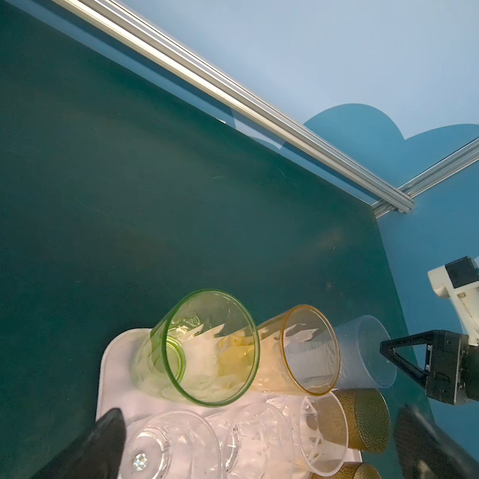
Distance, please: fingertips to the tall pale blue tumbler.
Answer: 11.9 inches.
